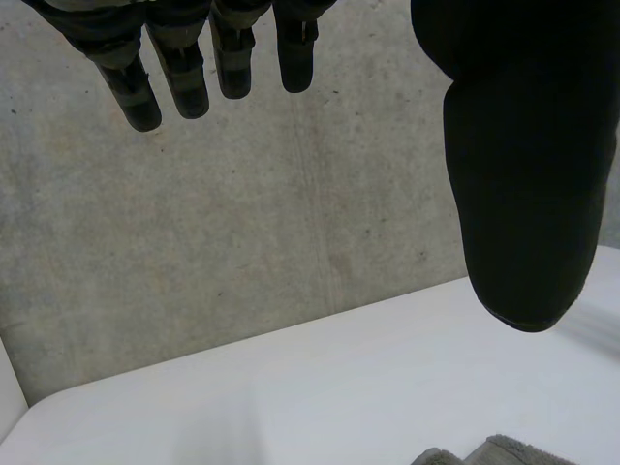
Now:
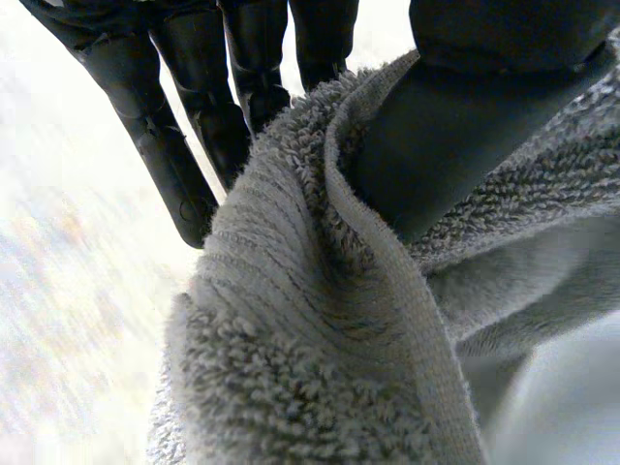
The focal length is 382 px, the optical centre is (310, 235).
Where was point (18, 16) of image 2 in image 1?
out of view
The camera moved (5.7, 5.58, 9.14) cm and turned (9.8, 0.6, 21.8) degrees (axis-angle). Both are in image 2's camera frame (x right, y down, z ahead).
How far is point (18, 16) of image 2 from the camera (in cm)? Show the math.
Match in image 1: out of view, so can't triangulate
Depth by eye ≈ 55.5 cm
